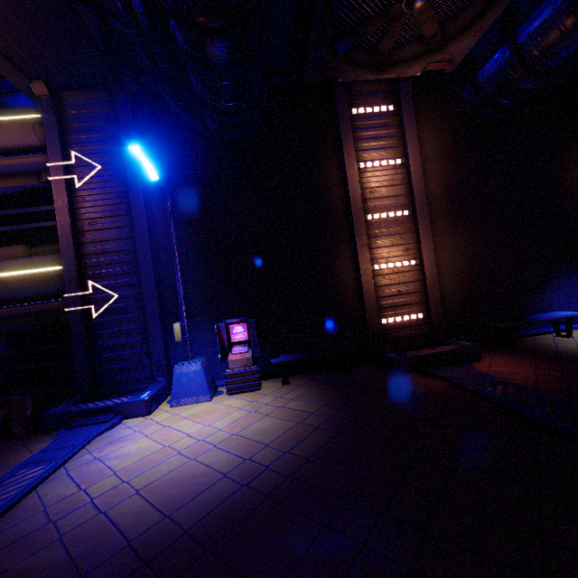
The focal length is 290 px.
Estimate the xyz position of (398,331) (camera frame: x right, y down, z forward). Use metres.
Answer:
(3.55, 1.39, 9.34)

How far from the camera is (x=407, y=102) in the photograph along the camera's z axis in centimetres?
932

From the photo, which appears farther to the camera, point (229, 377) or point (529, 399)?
point (229, 377)

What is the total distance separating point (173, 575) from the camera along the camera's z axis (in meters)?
2.77

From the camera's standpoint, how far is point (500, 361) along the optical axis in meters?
7.48

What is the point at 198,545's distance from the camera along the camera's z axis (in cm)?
308

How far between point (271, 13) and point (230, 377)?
917cm

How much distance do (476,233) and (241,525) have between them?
10588 millimetres

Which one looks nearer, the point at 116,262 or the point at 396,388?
the point at 396,388

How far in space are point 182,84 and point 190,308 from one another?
5816mm

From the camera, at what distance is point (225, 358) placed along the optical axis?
812 centimetres

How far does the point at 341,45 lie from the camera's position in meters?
7.18

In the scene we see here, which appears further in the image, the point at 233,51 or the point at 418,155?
the point at 418,155

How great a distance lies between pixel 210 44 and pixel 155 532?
7.70m

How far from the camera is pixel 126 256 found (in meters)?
8.73

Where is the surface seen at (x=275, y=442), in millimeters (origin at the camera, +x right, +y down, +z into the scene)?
(-225, 2645, 4965)

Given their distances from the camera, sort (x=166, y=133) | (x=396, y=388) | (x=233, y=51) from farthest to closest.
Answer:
(x=166, y=133) → (x=396, y=388) → (x=233, y=51)

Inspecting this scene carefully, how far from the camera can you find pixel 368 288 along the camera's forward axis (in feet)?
29.8

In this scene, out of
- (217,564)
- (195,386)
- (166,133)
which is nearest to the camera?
(217,564)

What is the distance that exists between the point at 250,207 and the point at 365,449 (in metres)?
7.40

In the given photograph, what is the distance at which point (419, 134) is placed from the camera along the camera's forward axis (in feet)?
32.0

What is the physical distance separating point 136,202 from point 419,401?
29.7ft

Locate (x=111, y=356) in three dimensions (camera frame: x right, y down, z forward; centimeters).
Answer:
(-530, 201, 862)
